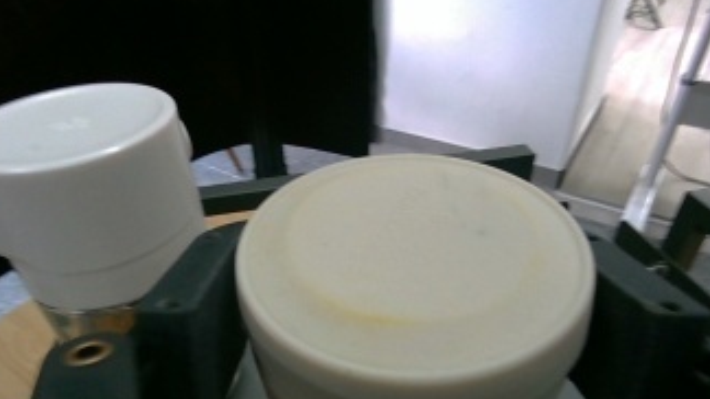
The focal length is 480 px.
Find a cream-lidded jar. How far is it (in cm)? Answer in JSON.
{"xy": [415, 294], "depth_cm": 6.0}
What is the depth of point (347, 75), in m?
1.439
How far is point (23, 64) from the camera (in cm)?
100.1
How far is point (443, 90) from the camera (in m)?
1.858
